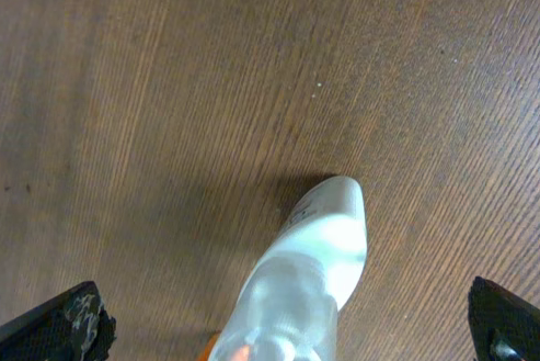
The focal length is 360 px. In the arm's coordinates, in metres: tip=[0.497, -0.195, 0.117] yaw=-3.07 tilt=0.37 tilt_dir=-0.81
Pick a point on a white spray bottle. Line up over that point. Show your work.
White spray bottle: at (278, 334)
Going straight down, the gripper lands at: (271, 302)
Offset right in the image ≈ 0.004 m
Offset up in the image ≈ -0.002 m
Image right, in the arm's axes = (cos(yaw), sin(yaw)) = (cos(-3.07), sin(-3.07)) = (-0.997, -0.072)
Image up, in the arm's axes = (-sin(yaw), cos(yaw)) = (0.072, -0.997)
Move = offset right · image right + offset up · image up = 0.004 · (-0.997, -0.072) + (-0.002) · (0.072, -0.997) = (-0.004, 0.002) m
New position = tip + move = (0.497, -0.195) + (-0.004, 0.002) = (0.493, -0.193) m
Distance to move = √((-0.004)² + 0.002²) = 0.004 m
Lined up before the move (within 0.02 m)? 0.004 < 0.02, so yes
